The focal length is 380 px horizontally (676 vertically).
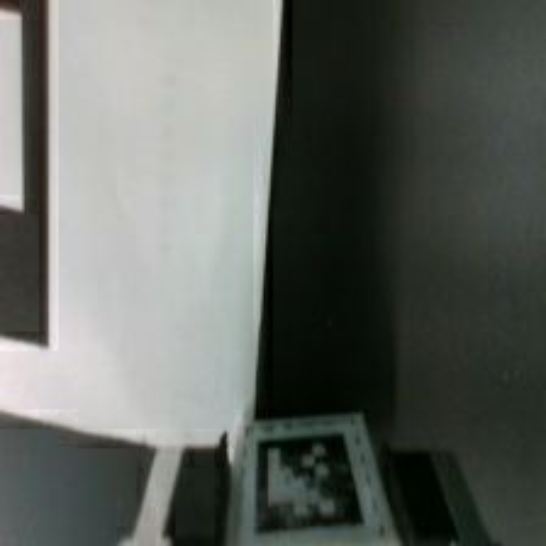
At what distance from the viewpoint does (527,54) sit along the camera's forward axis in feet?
0.274

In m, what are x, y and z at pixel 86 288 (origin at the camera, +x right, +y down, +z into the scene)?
(-0.045, 0.003, 0.092)

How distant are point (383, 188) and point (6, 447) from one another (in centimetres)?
10.0

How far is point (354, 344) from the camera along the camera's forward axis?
9.2 centimetres

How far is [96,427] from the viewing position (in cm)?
9.6

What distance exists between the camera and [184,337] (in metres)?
0.093

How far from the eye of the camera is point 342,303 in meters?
0.091

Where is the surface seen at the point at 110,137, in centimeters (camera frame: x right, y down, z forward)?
(-3.8, -1.7, 8.8)

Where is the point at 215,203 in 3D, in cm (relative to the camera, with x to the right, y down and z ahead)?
(-1.4, -0.8, 8.9)

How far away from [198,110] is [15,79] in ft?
0.135

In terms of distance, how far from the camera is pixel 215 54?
0.279 feet

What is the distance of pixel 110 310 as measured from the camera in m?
0.092

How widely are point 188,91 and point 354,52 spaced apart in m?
0.037

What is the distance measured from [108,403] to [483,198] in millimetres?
93

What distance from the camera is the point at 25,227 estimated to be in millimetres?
90

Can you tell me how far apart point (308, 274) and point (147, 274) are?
3.8 cm

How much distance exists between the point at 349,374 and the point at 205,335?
3.5 cm

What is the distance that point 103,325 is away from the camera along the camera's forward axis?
0.305 ft
